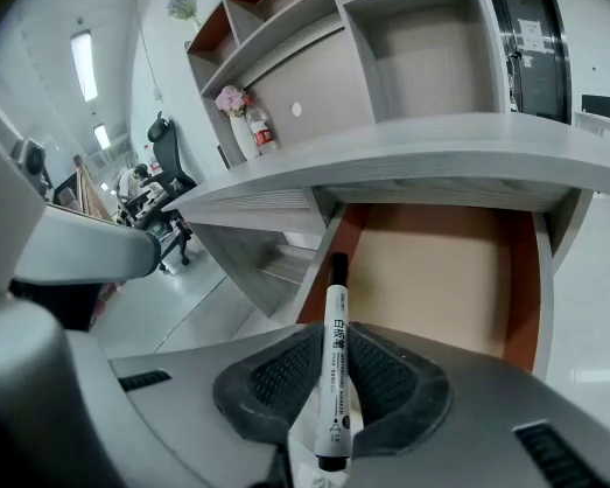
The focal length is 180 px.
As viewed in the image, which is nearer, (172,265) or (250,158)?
(250,158)

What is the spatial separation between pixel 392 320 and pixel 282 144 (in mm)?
701

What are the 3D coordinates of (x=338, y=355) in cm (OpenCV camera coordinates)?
(2.0, 7.2, 10.1)

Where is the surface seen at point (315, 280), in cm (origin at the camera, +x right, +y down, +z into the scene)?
(0.9, 3.3, 15.6)

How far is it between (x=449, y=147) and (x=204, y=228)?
2.348 ft

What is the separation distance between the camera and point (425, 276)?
0.483 ft

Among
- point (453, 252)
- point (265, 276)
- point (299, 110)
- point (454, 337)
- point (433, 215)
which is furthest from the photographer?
point (265, 276)

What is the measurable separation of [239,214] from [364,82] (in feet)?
1.123

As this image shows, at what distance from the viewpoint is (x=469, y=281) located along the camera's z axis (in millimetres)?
118

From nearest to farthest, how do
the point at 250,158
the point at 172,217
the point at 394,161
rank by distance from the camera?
the point at 394,161
the point at 250,158
the point at 172,217

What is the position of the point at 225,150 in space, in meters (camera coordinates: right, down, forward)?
(-0.339, -0.383, 0.663)

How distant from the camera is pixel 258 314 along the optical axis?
0.956m

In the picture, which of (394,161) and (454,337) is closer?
(394,161)

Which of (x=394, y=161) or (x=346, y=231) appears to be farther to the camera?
(x=346, y=231)

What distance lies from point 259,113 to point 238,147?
169mm

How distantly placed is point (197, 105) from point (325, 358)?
1313mm

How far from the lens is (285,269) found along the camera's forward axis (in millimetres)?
752

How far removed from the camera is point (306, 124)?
53.0cm

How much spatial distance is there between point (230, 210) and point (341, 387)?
0.281 m

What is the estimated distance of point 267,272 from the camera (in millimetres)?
783

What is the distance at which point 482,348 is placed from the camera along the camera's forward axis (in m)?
0.088

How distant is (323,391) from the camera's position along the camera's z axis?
8.8 cm

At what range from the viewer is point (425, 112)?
30.0cm
